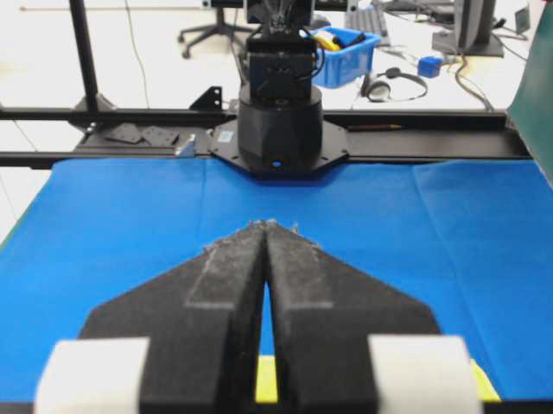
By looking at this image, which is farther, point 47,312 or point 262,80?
point 262,80

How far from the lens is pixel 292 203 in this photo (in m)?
0.75

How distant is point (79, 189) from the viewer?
2.534 ft

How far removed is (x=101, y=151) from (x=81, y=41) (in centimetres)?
19.3

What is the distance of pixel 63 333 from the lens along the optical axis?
53.6 centimetres

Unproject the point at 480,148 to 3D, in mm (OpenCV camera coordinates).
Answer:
(334, -107, 902)

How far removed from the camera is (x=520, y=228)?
2.319ft

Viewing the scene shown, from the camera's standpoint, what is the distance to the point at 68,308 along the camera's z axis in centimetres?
56.6

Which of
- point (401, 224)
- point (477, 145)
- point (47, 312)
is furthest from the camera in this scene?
point (477, 145)

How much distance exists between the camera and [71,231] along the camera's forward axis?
0.69 m

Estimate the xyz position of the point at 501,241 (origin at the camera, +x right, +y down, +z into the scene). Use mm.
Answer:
(278, 32, 682)

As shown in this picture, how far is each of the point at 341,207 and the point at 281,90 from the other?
173 millimetres

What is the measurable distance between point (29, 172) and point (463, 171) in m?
0.66

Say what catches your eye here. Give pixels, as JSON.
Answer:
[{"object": "blue bin", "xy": [349, 38]}, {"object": "headset", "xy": [397, 86]}]

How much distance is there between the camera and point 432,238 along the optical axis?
68.5 cm

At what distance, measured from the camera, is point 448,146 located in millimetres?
910

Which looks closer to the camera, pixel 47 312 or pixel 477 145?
pixel 47 312

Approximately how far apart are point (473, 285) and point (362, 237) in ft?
0.46
